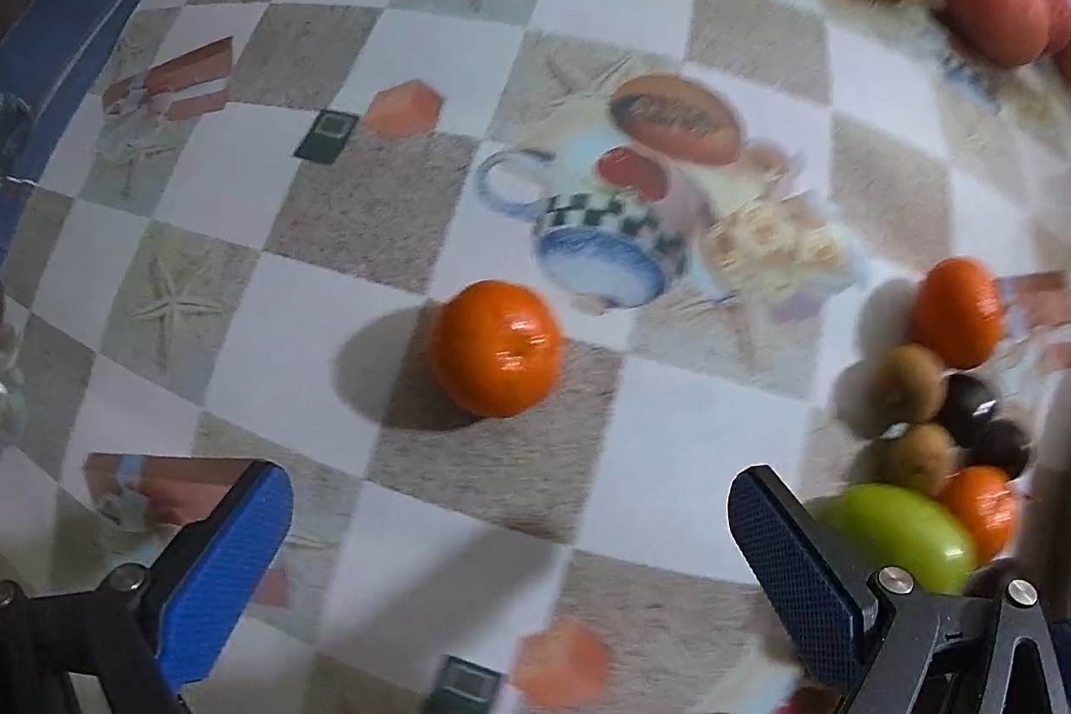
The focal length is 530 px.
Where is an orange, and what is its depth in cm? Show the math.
Location: (499, 340)
Edge pixels: (485, 416), (507, 283)
Apparent size = √((507 - 485)² + (416 - 283)²) = 135 px
Real size ≈ 3.6 cm
Depth = focal length × real size / apparent size = 530 × 3.6 / 135 = 14.1 cm
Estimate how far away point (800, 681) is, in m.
0.124
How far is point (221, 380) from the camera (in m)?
0.166
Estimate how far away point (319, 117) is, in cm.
19.4
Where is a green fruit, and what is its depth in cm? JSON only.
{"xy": [894, 525], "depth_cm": 11.2}
